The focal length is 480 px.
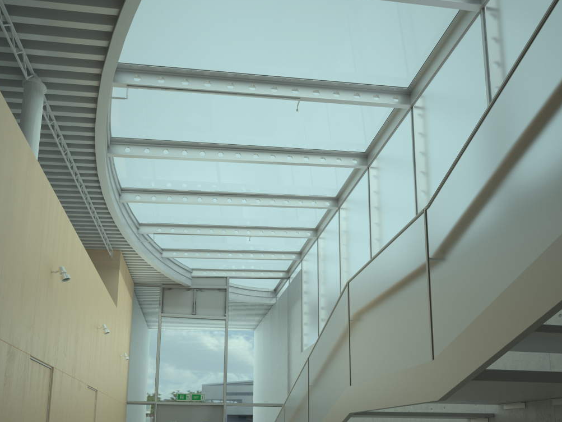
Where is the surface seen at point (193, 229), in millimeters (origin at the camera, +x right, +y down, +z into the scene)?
(-2089, 437, 11682)

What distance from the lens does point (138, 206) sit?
1063 centimetres

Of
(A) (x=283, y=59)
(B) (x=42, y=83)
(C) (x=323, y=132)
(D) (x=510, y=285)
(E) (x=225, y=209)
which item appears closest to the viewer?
(D) (x=510, y=285)

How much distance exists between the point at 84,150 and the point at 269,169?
329 centimetres

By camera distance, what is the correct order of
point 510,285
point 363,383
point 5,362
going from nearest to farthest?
point 510,285, point 363,383, point 5,362

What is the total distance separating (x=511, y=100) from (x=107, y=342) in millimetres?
9132

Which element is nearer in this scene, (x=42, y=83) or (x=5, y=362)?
(x=5, y=362)

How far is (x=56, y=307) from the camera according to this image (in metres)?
5.99

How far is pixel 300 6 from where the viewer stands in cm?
628

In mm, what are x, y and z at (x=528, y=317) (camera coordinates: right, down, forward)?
(1083, 449, 2042)

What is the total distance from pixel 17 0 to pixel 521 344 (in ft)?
17.8

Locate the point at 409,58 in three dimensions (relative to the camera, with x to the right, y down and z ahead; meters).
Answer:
(1.69, -1.91, 7.13)

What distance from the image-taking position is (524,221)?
2242mm

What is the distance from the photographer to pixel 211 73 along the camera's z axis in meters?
7.12

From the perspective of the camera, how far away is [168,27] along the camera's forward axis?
641 centimetres

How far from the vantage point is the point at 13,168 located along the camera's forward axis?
479 cm

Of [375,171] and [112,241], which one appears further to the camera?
[112,241]

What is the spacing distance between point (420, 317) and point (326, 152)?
6276 mm

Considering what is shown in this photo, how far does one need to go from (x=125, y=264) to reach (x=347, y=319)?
9207 millimetres

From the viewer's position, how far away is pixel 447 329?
269cm

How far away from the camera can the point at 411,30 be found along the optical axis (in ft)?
22.0

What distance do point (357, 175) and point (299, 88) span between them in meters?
2.75

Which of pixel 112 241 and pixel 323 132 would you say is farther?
pixel 112 241
